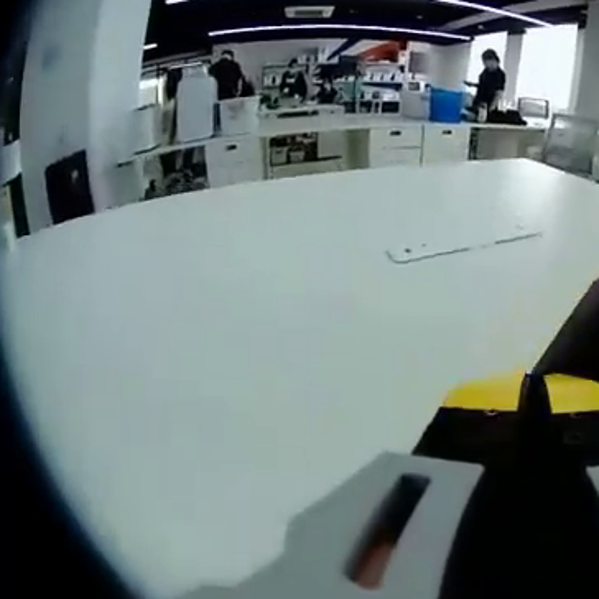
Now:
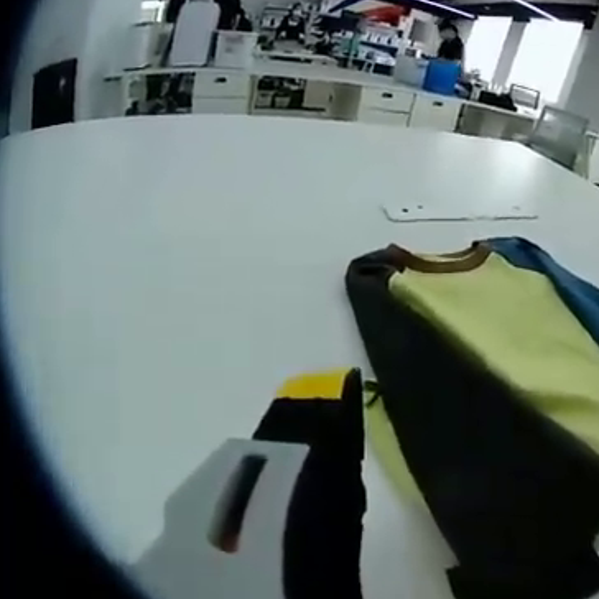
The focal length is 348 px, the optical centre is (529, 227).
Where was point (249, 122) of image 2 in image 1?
[256, 190]
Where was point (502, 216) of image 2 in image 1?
[505, 238]
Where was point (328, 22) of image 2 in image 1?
[328, 70]
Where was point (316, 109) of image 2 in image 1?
[332, 157]
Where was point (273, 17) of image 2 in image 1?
[274, 75]
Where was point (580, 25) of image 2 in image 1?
[574, 26]
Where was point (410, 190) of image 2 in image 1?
[415, 228]
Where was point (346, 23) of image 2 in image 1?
[346, 68]
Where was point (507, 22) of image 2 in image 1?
[503, 37]
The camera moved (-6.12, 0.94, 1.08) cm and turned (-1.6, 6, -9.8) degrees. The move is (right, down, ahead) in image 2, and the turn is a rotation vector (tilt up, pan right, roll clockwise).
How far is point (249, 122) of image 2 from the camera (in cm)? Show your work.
Match in image 1: (256, 190)
Lens distortion: too large to triangulate
Depth by eye ≈ 64.2 cm
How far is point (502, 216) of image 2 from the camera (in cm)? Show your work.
Match in image 1: (505, 238)
Lens distortion: small
Without the rotation = (505, 238) rotated by (1.6, -6, 9.8) degrees = (467, 221)
Disparity in x = 467 - 502 = -35 px
Pixels from centre = 467 - 529 = -62 px
Depth = (focal length · move right - pixels from centre · move ahead) / disparity = (348 · (-6.12) - (-62) · 1.08) / (-35) = (-2129.76 - (-66.96)) / (-35) = -2062.8 / (-35) = 58.9 cm
